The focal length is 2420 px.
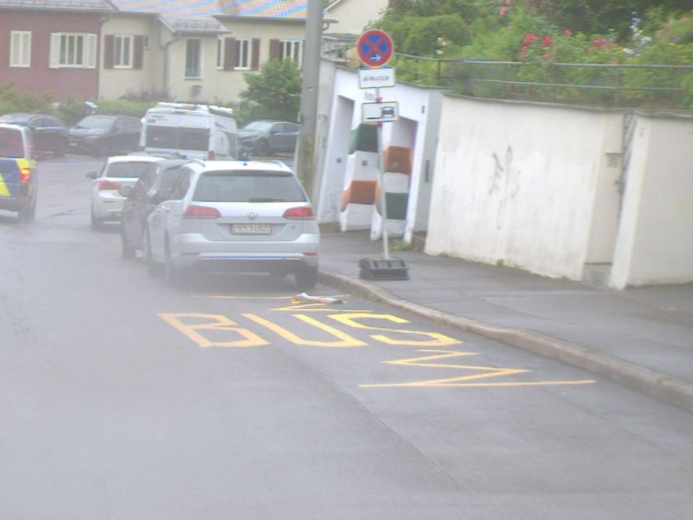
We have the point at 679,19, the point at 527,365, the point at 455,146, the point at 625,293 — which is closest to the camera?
the point at 527,365

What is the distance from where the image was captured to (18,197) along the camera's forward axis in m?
46.9

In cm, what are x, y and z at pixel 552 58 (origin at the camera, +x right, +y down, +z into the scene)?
(257, -249, 3021)

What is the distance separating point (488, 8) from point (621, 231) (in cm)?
1874

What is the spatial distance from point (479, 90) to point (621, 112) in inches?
285

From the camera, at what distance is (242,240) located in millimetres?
27015

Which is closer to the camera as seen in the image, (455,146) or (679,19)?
(679,19)

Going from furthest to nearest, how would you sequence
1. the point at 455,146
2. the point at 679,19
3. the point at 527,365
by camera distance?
the point at 455,146
the point at 679,19
the point at 527,365

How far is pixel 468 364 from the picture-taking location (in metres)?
18.2

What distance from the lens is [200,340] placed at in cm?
2006

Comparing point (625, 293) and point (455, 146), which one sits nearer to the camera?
point (625, 293)

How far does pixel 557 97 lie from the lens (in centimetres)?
3129

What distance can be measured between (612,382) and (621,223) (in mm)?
10443

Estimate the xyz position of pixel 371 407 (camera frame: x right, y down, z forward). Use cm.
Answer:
(16, 92, 1528)

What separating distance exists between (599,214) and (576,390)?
1115 centimetres

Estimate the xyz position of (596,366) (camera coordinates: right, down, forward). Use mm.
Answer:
(1778, 748, 17281)

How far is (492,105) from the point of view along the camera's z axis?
1302 inches

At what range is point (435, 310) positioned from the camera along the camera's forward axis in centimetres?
2343

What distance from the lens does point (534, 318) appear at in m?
21.8

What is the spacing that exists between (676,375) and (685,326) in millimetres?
4949

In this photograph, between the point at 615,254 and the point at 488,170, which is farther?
the point at 488,170

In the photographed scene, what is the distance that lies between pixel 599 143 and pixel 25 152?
21.3 m

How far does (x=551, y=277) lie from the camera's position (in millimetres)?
28235
